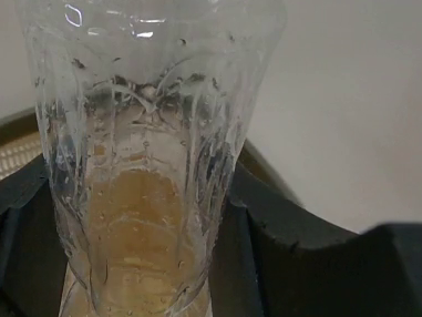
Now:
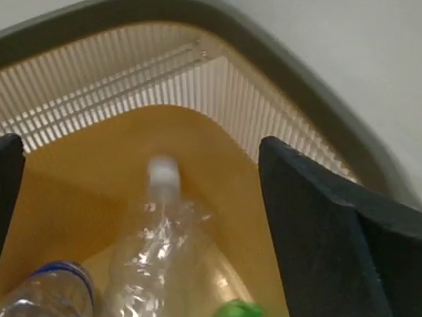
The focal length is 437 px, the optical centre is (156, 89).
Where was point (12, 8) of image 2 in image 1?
[7, 65]
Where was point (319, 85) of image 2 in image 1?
[271, 167]
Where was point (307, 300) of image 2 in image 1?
on the gripper
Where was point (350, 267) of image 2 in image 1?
on the gripper
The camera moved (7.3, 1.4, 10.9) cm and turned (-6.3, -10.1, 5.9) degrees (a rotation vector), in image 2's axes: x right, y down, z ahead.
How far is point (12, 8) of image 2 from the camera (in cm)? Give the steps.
Match in image 1: (7, 65)
Lens distortion: small
Corrected for the turn = (7, 65) rotated by (6.3, 10.1, -5.9) degrees = (84, 30)
Parallax in x = 84 - 12 = 72 px
Pixels from centre = 84 - 156 = -72 px
Depth = (focal length * move right - pixels from centre * move ahead) / parallax = (437 * 7.3 - (-72) * 10.9) / 72 = (3190.1 - (-784.8)) / 72 = 3974.9 / 72 = 55.2 cm
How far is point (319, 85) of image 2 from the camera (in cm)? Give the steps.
Match in image 1: (271, 167)
Lens distortion: small
Corrected for the turn = (271, 167) rotated by (6.3, 10.1, -5.9) degrees = (362, 105)
Parallax in x = 362 - 319 = 43 px
Pixels from centre = 362 - 156 = 206 px
Depth = (focal length * move right - pixels from centre * move ahead) / parallax = (437 * 7.3 - 206 * 10.9) / 43 = (3190.1 - 2245.4) / 43 = 944.7 / 43 = 22.0 cm
